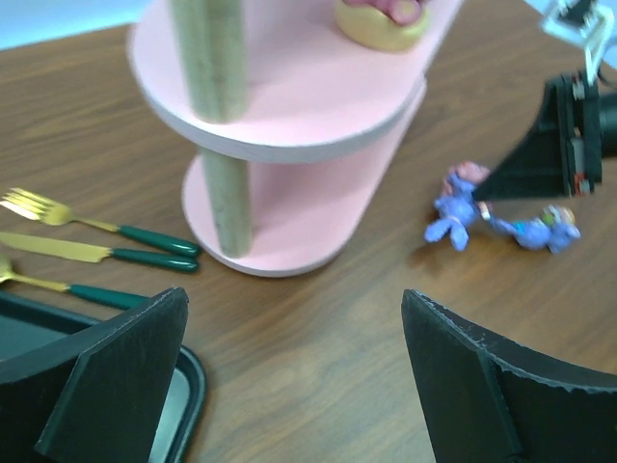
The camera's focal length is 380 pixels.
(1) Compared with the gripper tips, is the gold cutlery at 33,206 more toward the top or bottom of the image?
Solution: top
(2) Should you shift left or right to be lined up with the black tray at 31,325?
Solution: left
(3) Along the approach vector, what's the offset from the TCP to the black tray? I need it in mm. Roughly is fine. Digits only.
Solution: 73
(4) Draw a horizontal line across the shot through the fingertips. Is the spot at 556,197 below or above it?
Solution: above
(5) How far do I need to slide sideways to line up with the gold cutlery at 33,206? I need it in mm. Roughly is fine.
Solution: left by 268
